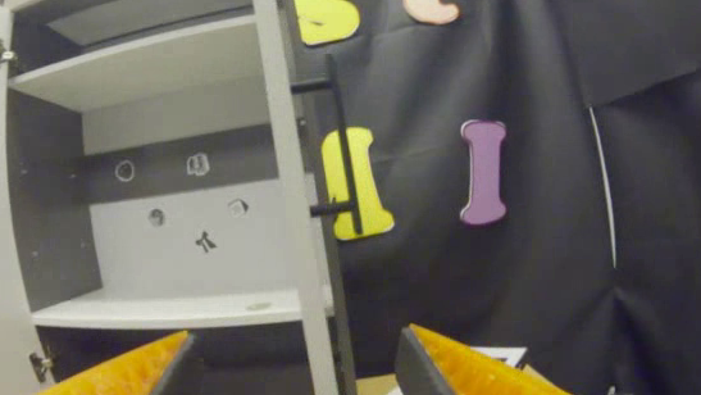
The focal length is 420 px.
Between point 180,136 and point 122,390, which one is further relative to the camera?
point 180,136

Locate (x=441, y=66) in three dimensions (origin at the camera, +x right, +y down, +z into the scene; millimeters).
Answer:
(257, -397, 1046)

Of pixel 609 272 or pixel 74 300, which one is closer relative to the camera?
pixel 74 300

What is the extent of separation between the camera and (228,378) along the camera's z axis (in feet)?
2.390

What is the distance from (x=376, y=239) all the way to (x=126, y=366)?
0.923 meters

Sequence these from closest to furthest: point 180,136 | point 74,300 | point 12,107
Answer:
point 12,107 → point 74,300 → point 180,136

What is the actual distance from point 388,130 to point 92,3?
759 mm

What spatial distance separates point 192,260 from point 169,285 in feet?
0.272

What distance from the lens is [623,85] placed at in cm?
85.1

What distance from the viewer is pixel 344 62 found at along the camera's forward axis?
3.415ft

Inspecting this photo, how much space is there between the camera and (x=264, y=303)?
22.46 inches

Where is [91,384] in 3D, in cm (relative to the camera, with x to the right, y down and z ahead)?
(-7.4, 6.6, 9.3)

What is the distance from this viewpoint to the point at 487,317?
3.449 ft

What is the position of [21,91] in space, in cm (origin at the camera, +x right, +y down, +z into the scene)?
(-57.7, -21.0, 53.2)

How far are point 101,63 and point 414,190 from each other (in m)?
0.773

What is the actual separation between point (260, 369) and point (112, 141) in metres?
0.643

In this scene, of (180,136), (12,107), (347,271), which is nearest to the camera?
(12,107)

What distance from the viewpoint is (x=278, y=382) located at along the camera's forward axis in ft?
2.330

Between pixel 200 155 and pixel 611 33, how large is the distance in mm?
1064

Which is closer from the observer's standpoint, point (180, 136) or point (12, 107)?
point (12, 107)

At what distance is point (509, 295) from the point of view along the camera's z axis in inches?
41.27

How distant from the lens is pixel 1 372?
380 mm

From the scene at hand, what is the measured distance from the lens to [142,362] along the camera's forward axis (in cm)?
11.4
